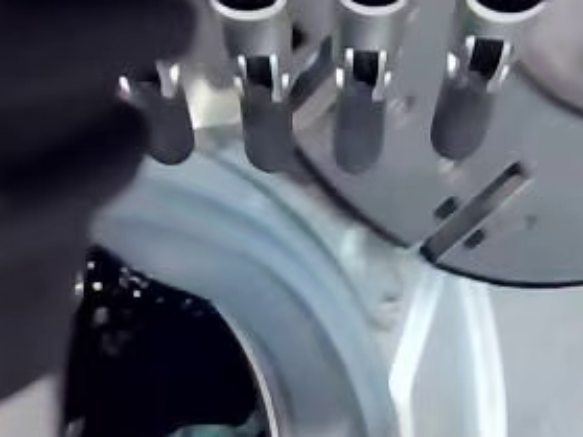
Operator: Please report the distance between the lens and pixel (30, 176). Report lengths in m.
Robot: 0.060 meters
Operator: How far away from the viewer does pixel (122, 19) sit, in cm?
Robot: 6.1 centimeters
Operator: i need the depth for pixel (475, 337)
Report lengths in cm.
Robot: 29.1 centimeters
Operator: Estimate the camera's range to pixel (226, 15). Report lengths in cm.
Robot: 13.7 centimeters
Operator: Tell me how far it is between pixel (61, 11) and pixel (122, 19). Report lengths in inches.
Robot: 0.2 inches
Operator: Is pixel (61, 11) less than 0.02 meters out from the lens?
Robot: no
